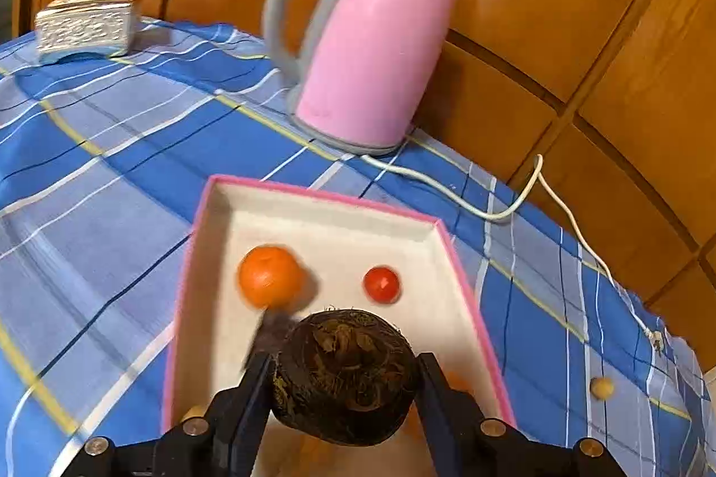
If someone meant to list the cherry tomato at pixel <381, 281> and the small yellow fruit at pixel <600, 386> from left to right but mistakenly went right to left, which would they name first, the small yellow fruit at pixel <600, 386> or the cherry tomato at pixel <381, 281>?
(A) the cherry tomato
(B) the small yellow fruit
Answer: (B) the small yellow fruit
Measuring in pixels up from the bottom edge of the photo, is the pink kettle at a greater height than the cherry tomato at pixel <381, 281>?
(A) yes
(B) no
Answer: (A) yes
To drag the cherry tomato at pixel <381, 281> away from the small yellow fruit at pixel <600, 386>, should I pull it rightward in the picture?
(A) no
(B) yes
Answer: (A) no
